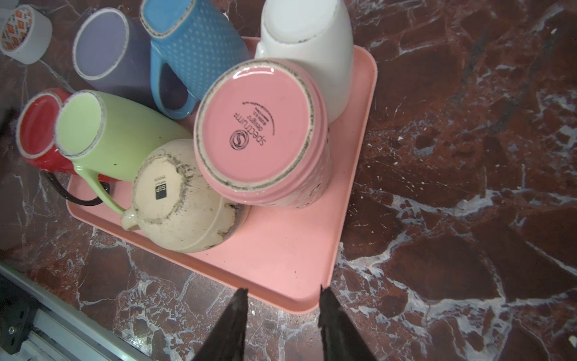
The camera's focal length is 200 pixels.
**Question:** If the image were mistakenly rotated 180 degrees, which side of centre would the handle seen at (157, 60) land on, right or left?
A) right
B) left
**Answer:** A) right

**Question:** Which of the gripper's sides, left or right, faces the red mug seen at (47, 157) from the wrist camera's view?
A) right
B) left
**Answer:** B) left

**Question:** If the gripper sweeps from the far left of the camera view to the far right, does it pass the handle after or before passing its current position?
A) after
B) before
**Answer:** B) before

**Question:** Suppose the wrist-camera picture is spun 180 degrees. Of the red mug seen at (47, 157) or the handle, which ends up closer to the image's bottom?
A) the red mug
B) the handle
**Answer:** B) the handle

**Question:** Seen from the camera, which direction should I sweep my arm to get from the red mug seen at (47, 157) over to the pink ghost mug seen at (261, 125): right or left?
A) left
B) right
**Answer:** B) right

